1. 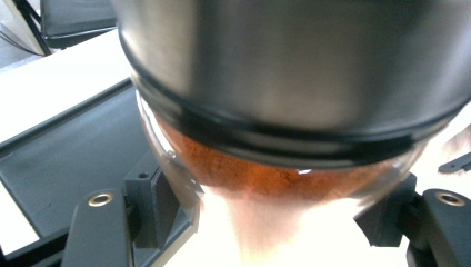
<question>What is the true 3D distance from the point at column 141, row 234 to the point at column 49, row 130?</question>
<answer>approximately 25.6 centimeters</answer>
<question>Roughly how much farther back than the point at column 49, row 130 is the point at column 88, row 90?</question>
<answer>approximately 4.2 centimeters</answer>
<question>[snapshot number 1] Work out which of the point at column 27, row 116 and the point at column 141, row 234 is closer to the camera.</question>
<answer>the point at column 141, row 234</answer>
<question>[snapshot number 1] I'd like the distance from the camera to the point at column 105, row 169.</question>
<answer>approximately 23.6 centimeters</answer>
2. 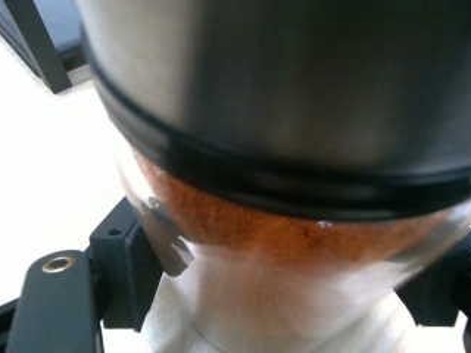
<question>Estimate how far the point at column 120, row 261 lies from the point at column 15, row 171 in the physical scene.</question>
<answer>approximately 12.2 centimeters</answer>
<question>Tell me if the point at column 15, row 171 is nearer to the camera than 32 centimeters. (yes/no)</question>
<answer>yes</answer>
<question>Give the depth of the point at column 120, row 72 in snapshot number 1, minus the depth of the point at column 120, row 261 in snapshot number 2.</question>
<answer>25.6 centimeters</answer>
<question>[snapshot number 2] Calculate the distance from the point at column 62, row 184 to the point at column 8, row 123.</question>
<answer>approximately 5.7 centimeters</answer>
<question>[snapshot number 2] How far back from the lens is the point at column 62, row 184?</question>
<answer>approximately 15.5 centimeters</answer>
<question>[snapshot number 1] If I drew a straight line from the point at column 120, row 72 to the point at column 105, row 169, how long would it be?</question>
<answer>approximately 15.3 centimeters</answer>
